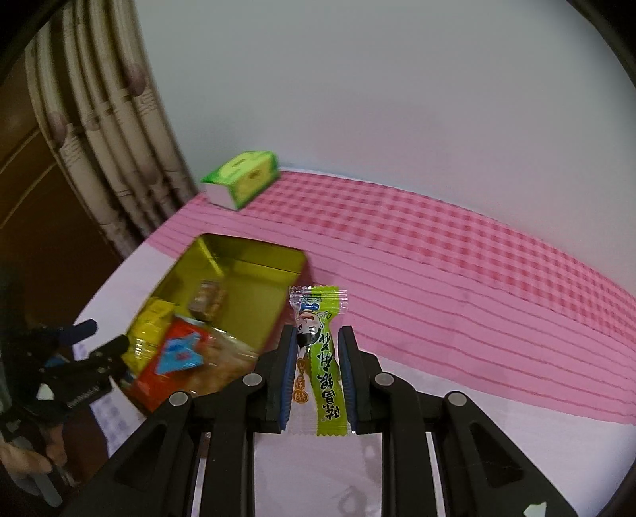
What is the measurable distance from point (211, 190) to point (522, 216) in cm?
56.1

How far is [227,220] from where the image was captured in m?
0.414

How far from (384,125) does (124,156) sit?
0.808 meters

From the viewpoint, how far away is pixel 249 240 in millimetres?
292

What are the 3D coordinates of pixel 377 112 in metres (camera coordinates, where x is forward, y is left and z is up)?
(0.326, -0.097, 0.252)

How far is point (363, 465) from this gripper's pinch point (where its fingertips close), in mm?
141

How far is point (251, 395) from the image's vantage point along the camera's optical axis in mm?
70

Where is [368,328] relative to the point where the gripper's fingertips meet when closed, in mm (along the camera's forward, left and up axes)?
(118, -53, -25)

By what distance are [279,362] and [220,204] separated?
428mm

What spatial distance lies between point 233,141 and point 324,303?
1.955 ft

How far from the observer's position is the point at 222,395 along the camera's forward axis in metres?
0.068

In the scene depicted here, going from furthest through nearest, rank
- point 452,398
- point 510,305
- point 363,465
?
point 510,305 > point 363,465 > point 452,398

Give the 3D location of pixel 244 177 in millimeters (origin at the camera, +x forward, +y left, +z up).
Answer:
(409, 132, 167)

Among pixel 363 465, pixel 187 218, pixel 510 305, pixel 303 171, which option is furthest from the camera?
pixel 303 171

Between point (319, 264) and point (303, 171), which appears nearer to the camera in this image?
point (319, 264)

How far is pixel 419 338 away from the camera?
230 mm

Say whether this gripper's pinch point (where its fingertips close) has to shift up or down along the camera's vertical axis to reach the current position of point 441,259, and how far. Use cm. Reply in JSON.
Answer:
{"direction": "up", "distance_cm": 5.0}

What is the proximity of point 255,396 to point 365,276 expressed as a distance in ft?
0.775

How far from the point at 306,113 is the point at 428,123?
0.226 meters

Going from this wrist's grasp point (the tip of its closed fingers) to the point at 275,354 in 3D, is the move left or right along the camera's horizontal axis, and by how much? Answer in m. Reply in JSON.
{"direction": "left", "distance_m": 0.018}

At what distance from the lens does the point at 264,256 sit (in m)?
0.306

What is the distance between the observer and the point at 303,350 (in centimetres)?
10.9

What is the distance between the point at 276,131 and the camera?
460mm

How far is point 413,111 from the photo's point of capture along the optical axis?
0.964 feet

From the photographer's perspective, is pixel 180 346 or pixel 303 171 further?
pixel 303 171

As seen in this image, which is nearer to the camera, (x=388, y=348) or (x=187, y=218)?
(x=388, y=348)

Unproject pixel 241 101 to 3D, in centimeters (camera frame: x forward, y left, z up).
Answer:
(44.0, 17.1, 38.1)
